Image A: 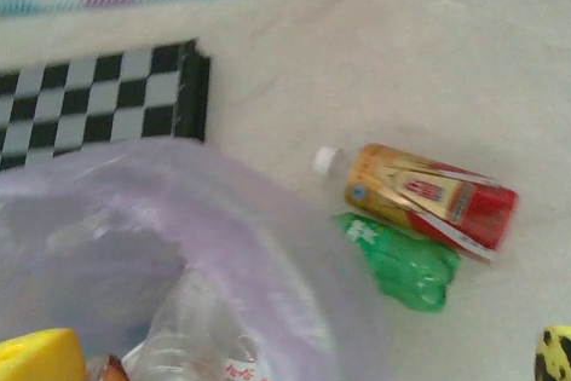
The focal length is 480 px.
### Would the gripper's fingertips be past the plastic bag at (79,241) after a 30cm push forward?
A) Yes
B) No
A) Yes

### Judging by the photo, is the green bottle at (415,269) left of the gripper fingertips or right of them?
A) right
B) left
A) right

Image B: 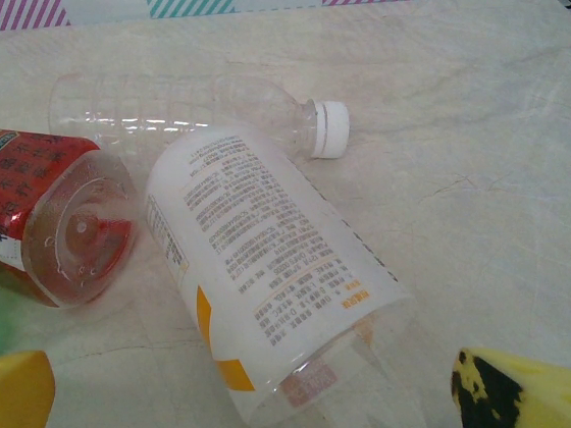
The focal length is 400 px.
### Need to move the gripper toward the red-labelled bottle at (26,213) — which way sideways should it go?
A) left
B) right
A) left

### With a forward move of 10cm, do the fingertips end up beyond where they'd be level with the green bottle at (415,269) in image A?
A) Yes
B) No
B) No

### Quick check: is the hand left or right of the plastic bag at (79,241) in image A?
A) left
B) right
B) right

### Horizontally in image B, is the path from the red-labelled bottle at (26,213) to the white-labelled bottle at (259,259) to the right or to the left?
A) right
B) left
A) right

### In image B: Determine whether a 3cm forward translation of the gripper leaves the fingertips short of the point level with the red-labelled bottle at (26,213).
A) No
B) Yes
B) Yes

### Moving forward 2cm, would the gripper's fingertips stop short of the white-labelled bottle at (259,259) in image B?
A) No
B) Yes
B) Yes

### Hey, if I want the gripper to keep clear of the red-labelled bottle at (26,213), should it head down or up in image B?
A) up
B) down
B) down

